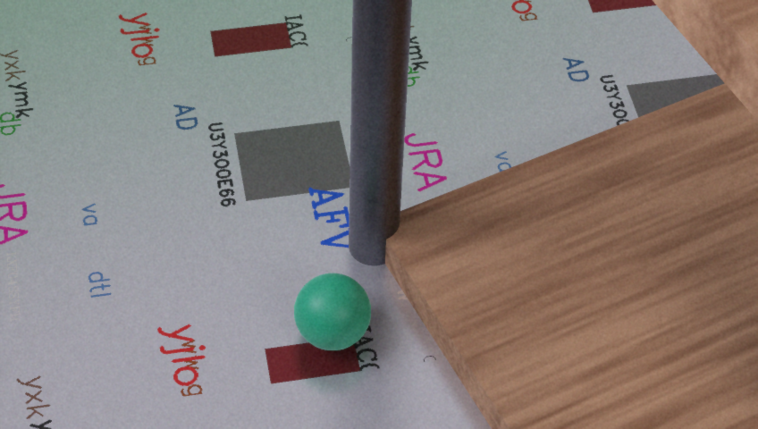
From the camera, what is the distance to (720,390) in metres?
0.61

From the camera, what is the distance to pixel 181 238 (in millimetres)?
666

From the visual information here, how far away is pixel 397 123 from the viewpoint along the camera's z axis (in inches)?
23.48

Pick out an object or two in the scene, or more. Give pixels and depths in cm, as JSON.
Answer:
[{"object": "ball", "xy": [332, 311], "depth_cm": 61.2}]

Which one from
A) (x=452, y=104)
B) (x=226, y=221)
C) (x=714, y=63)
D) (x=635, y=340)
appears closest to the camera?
(x=714, y=63)

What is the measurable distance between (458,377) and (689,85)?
188mm

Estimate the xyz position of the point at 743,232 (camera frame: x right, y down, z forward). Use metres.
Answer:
(0.145, 0.007, 0.654)

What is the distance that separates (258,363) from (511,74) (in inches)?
7.34

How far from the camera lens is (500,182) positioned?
66.7 centimetres

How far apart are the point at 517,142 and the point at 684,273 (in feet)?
0.33

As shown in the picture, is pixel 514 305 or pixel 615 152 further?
pixel 615 152

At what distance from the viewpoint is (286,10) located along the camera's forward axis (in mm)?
749

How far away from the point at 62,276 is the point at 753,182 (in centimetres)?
28.2

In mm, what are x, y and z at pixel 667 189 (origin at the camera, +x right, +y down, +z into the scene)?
(117, -10, 667)

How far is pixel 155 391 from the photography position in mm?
620

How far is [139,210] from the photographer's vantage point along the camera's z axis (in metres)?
0.67

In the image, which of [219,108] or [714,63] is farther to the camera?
[219,108]

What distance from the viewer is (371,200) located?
0.63 metres
